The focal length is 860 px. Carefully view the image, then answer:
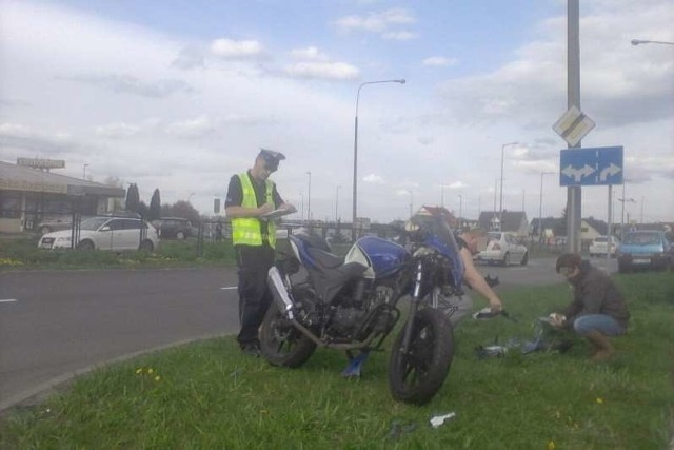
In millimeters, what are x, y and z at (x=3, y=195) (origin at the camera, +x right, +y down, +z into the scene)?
(-12027, -1064, 30953)

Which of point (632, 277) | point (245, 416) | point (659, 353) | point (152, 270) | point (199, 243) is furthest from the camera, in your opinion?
point (199, 243)

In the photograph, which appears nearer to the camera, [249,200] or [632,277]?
[249,200]

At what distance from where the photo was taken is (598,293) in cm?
736

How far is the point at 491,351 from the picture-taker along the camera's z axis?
23.3 feet

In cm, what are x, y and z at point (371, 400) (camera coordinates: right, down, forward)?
(22, 111, 544)

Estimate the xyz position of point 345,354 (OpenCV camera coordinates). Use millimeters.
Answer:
(69, 1003, 6645)

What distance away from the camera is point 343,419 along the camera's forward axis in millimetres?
4914

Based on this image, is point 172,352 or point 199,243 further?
point 199,243

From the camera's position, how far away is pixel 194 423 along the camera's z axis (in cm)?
482

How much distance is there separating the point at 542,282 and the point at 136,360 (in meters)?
17.7

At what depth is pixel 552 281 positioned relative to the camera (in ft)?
74.0

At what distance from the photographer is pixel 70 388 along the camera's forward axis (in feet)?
18.1

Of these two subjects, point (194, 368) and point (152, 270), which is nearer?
point (194, 368)

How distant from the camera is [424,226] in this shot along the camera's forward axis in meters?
5.75

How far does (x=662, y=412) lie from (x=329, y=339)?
2.23 m

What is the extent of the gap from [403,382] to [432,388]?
0.32 m

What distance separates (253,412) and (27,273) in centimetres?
1587

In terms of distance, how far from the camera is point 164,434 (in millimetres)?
4625

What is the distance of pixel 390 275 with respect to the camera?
5855 mm

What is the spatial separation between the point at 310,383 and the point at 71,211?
20894 mm

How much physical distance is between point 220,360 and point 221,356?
1.07ft

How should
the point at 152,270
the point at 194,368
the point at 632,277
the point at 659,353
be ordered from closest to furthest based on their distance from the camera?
the point at 194,368 → the point at 659,353 → the point at 632,277 → the point at 152,270
